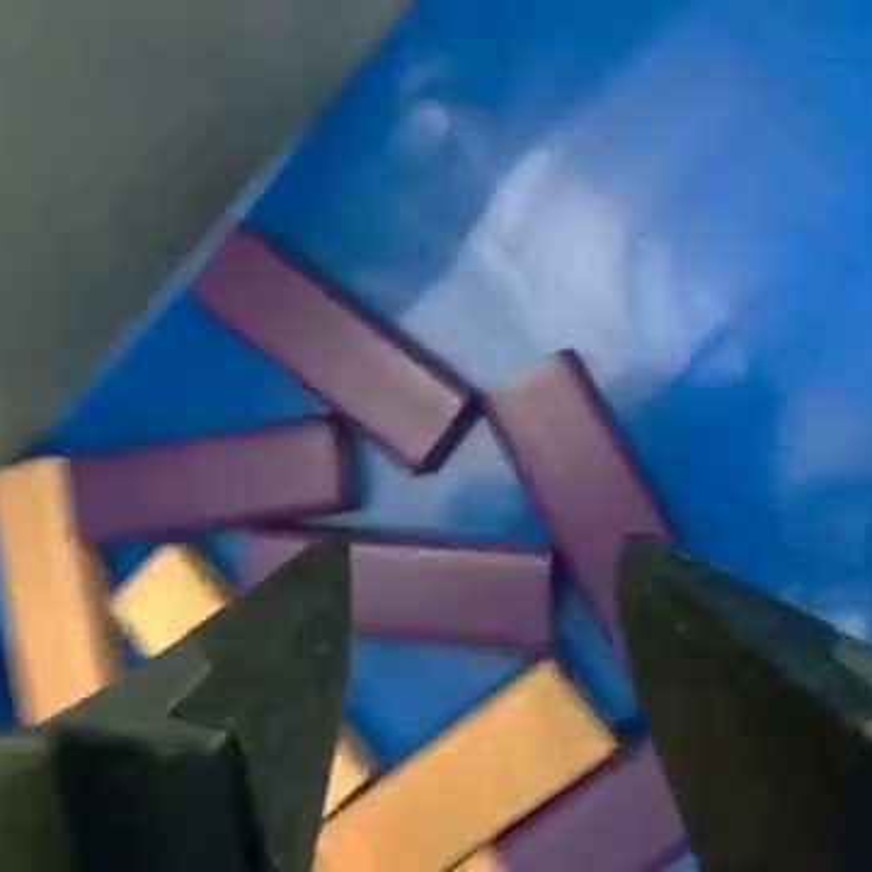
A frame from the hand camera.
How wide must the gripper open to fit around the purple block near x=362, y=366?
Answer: I'd say 2.2 cm.
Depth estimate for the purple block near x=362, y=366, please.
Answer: Somewhere near 18.6 cm.
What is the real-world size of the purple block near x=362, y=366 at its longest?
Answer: About 7.6 cm.
